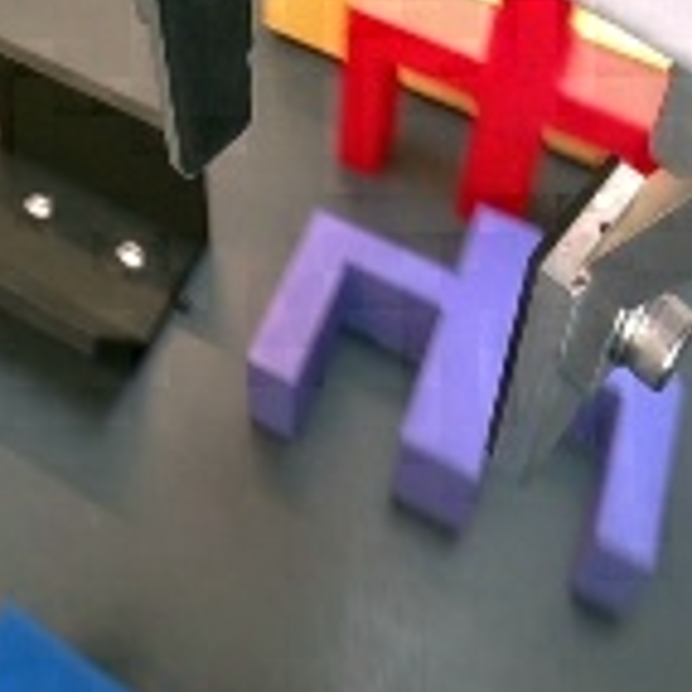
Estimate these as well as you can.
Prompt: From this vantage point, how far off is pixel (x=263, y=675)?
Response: About 262 millimetres.

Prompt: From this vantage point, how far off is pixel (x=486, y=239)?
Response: About 327 millimetres.

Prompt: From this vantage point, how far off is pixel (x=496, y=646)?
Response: About 274 millimetres.

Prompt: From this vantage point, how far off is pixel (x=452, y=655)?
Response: About 271 millimetres.

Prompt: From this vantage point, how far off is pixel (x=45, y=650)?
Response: About 223 millimetres.

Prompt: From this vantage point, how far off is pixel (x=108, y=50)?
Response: About 418 millimetres.

